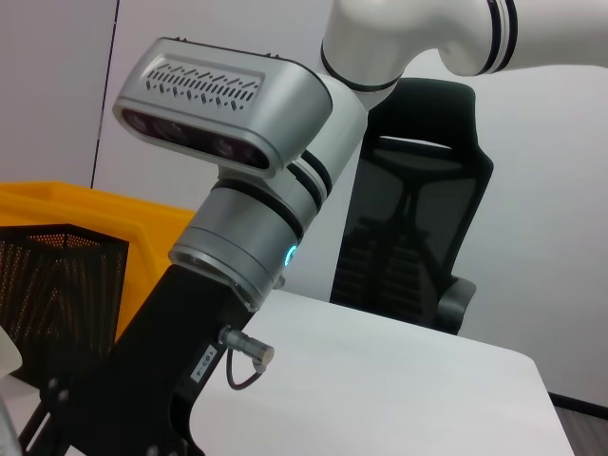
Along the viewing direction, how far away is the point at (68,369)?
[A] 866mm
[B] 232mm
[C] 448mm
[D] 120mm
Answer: [C]
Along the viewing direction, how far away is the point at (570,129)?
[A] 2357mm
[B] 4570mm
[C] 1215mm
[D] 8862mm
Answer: [A]
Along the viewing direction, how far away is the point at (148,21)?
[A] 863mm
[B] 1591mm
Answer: [A]
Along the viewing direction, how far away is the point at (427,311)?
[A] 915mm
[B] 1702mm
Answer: [B]
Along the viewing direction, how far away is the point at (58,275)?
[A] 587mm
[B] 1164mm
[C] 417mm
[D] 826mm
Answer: [C]
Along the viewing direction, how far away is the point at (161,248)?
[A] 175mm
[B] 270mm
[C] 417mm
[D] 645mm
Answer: [D]
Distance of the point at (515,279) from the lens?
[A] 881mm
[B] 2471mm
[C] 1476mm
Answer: [B]
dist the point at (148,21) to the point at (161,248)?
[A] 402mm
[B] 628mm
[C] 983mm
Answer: [A]
